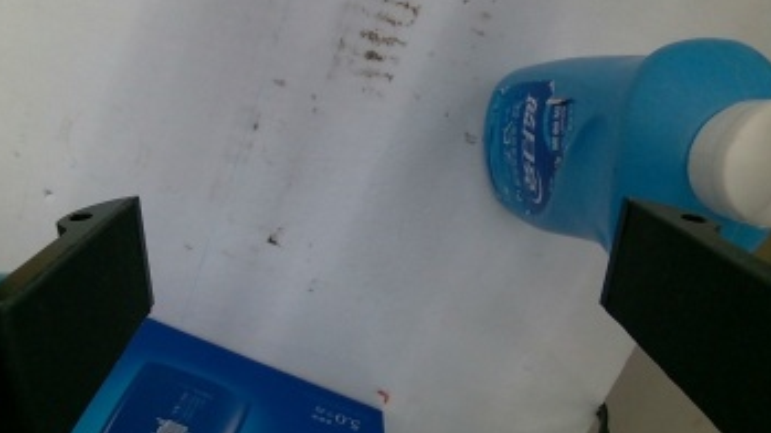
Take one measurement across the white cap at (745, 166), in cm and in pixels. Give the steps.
Actual span ≈ 3.0 cm
Edges: (745, 102), (745, 222)
Span in the image = 222 - 102 = 120 px
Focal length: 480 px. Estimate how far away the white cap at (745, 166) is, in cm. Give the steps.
Depth = focal length × actual span / span in the image = 480 × 3.0 / 120 = 12.0 cm
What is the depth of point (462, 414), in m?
0.34
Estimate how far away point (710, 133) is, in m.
0.13
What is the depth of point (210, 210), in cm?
32.0
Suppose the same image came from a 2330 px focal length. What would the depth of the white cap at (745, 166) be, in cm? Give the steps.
Depth = focal length × actual span / span in the image = 2330 × 3.0 / 120 = 58.2 cm
